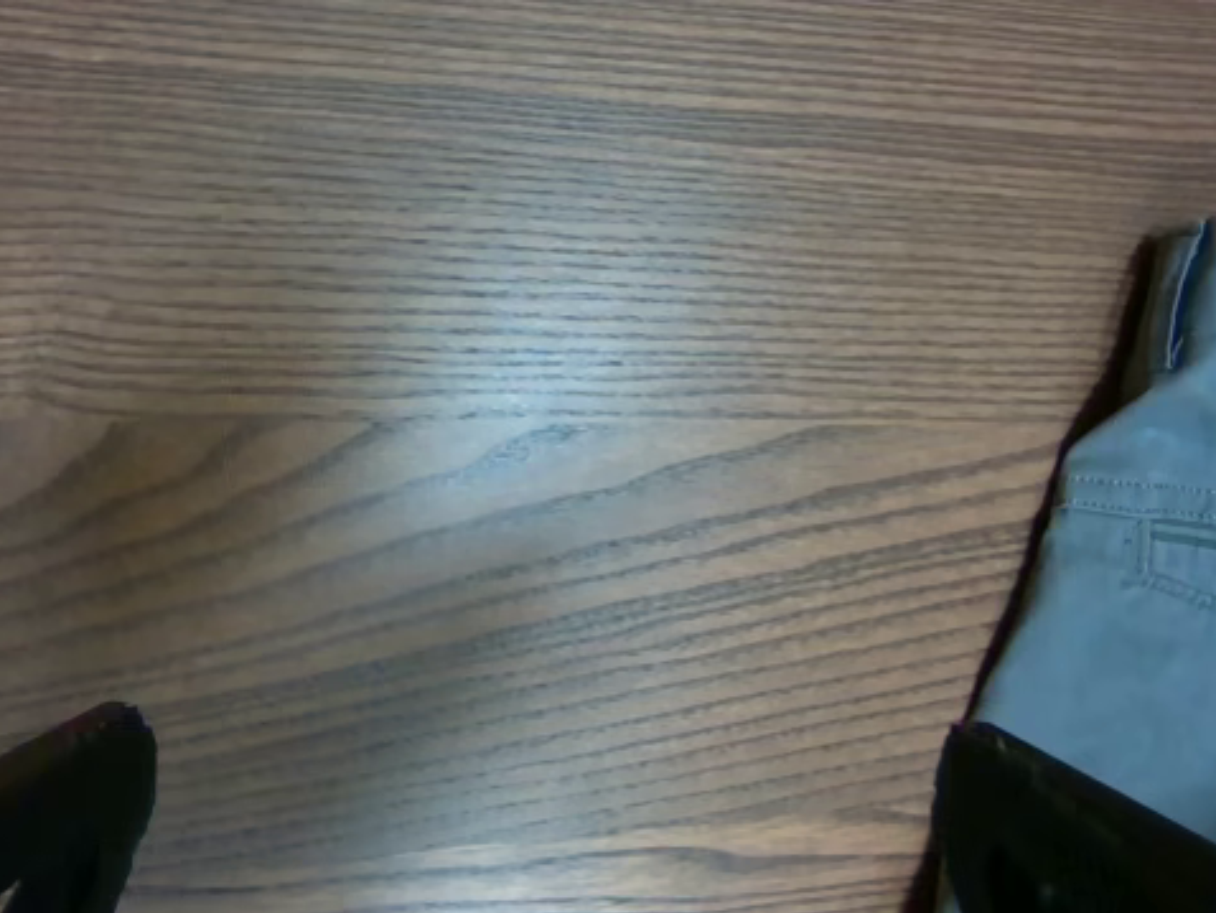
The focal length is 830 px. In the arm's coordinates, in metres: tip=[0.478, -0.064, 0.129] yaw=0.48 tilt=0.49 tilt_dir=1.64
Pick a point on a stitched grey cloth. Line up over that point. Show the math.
Stitched grey cloth: pixel (1176, 675)
Spot straight below the gripper: (442, 577)
Error right in the image ≈ 0.239 m
Error up in the image ≈ -0.037 m
Image right, in the arm's axes = (cos(yaw), sin(yaw)) = (cos(0.48), sin(0.48)) = (0.887, 0.462)
Image up, in the arm's axes = (-sin(yaw), cos(yaw)) = (-0.462, 0.887)
Move = error right * image right + error up * image up = 0.239 * (0.887, 0.462) + (-0.037) * (-0.462, 0.887) = (0.229, 0.078) m
New position = tip + move = (0.478, -0.064) + (0.229, 0.078) = (0.707, 0.014) m
Distance to move = sqrt(0.229^2 + 0.078^2) = 0.242 m
Lined up before the move (within 0.02 m)? 0.242 >= 0.02, so no
